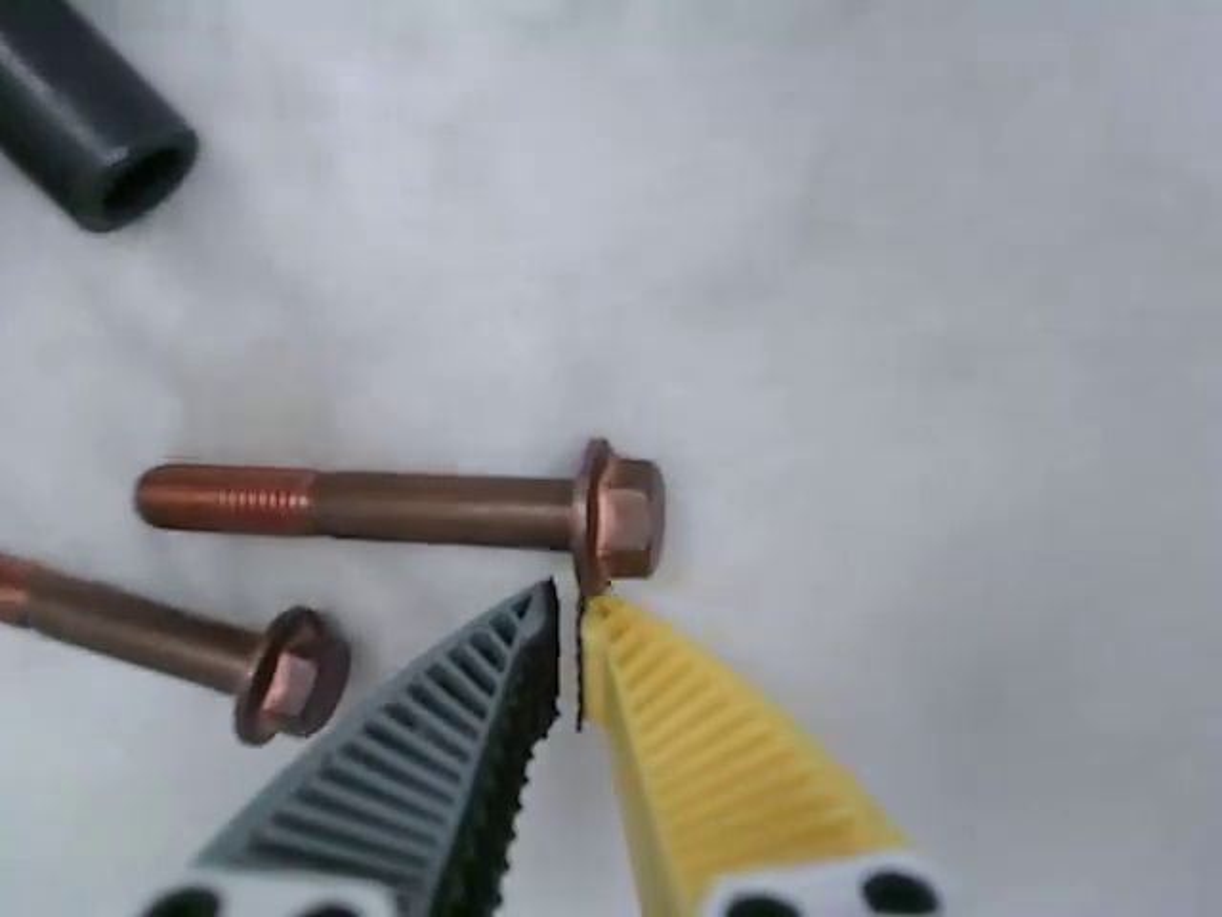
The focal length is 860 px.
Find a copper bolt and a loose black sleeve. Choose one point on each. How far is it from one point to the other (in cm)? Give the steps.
Copper bolt: pixel (392, 505), depth ≈ 14.1 cm
Loose black sleeve: pixel (94, 134), depth ≈ 11.8 cm
Difference in the image plane ≈ 6.2 cm
Depth difference = 14.1 - 11.8 = 2.3 cm
Straight-line distance = √(difference in the image plane² + depth difference²) = √(6.2² + 2.3²) = 6.6 cm
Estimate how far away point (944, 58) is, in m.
0.116
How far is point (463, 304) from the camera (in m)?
0.134
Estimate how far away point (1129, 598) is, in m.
0.143
